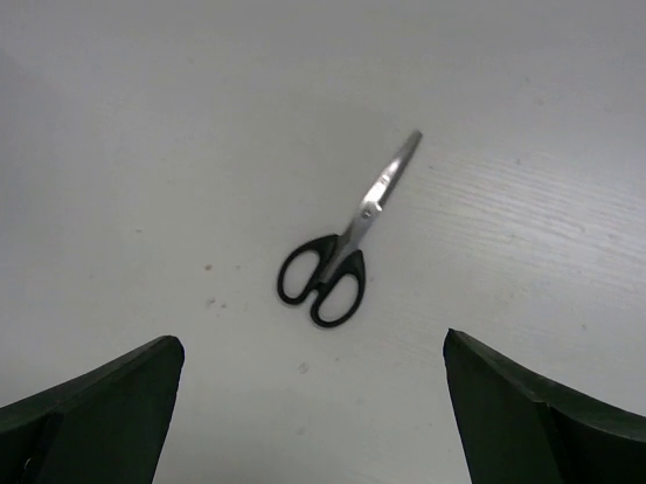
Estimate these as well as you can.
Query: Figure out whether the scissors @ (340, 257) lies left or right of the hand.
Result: right
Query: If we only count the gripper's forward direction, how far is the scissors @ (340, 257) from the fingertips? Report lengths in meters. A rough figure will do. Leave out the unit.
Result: 0.15
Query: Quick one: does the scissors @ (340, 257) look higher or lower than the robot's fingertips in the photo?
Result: higher
